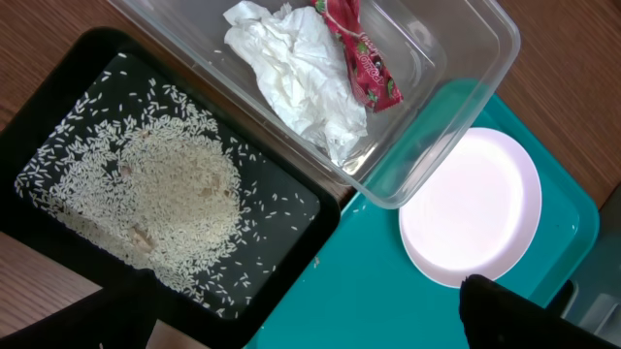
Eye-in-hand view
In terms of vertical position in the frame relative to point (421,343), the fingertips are further up.
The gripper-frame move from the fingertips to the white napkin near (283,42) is 3 cm to the left, 6 cm up and 24 cm forward.
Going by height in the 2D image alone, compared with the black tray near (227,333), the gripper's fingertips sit higher.
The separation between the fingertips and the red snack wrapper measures 23 cm.
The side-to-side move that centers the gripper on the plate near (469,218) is 19 cm to the right.
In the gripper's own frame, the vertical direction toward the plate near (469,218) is down.
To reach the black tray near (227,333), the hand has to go left.
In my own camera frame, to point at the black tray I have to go down.
